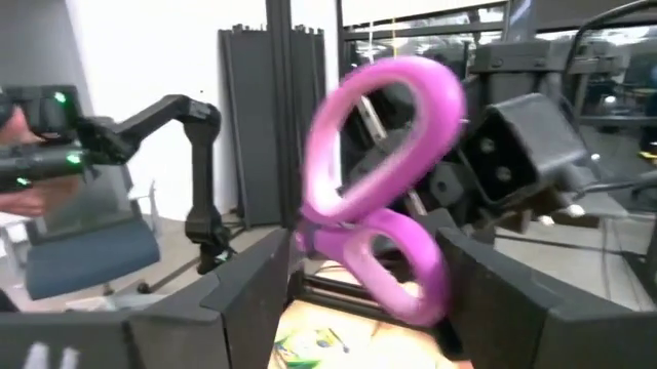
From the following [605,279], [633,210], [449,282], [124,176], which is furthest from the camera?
[633,210]

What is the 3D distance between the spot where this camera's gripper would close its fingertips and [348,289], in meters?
0.645

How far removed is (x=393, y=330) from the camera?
2.051ft

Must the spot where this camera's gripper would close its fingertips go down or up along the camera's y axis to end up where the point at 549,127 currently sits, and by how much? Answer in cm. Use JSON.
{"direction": "up", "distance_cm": 4.9}

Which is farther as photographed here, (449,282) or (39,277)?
(39,277)

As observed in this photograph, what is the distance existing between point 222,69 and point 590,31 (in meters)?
3.126

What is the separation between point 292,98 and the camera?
23.79 inches

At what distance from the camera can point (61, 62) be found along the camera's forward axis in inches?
92.58

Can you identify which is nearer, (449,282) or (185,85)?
(449,282)

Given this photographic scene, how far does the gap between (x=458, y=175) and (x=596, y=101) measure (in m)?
3.557

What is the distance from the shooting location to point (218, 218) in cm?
78.2

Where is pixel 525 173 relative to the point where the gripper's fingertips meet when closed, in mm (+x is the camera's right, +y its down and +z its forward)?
(86, -24, 58)

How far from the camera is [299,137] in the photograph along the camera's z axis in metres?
0.633

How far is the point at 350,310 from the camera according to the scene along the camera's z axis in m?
0.675

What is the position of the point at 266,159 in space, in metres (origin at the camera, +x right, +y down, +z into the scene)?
(-0.642, -0.242, 3.115)

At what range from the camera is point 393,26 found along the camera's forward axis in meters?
3.415

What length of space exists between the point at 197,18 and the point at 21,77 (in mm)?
1335

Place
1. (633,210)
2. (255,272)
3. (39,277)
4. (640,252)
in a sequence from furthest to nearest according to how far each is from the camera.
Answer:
(633,210), (640,252), (39,277), (255,272)

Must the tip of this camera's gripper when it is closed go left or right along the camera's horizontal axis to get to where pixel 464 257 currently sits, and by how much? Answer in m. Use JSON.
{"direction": "right", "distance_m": 0.023}

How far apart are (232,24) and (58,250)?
94.72 inches

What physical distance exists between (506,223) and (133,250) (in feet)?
5.674

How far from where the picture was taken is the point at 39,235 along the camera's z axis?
1612 millimetres

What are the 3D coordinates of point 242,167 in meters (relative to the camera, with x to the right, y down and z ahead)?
(-0.835, -0.159, 3.005)

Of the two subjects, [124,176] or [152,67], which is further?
[152,67]

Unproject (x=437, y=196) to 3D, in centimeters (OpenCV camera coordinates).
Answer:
(5.8, 0.6, 18.6)

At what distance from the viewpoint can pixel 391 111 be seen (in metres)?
0.215

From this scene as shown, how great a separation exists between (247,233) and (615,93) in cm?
341.0
